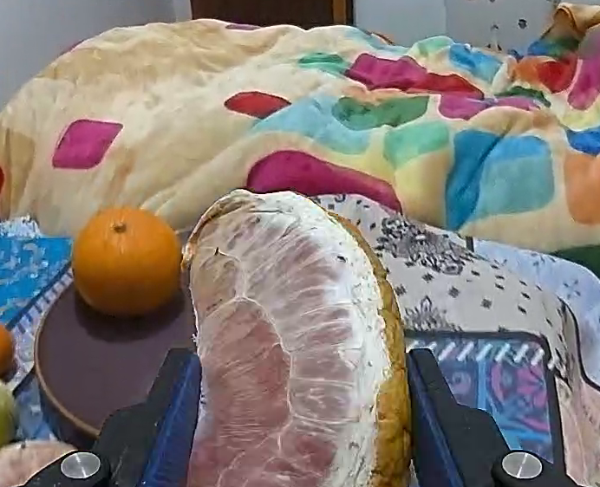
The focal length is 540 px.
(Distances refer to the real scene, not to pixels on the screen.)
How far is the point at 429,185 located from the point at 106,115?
44.3 centimetres

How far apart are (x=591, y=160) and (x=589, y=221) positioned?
91 millimetres

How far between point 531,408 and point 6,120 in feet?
2.657

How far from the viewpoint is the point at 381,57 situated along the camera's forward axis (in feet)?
3.235

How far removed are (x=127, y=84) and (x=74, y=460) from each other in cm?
76.3

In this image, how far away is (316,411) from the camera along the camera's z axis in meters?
0.099

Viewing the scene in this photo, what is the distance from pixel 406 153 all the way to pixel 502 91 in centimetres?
46.4

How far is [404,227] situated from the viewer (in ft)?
1.343

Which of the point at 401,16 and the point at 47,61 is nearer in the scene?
the point at 47,61

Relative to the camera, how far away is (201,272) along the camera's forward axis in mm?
142

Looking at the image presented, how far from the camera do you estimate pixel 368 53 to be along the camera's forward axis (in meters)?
0.985

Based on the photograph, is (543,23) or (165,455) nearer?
(165,455)

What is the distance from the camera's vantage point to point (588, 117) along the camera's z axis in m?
0.697

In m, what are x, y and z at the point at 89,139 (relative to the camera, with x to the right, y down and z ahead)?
(-0.274, -0.135, 0.653)

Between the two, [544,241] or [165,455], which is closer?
[165,455]

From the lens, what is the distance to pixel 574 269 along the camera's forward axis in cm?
46.6

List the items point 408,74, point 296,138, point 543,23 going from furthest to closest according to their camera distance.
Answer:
point 543,23, point 408,74, point 296,138

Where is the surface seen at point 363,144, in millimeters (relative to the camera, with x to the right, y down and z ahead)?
(72, -112, 596)

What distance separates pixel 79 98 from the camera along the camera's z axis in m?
0.730

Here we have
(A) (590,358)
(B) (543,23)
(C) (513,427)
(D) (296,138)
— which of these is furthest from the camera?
(B) (543,23)

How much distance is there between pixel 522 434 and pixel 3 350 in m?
0.273

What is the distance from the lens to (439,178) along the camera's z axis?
0.543 metres

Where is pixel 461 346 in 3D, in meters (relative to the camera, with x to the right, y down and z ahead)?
(0.087, 0.055, 0.277)
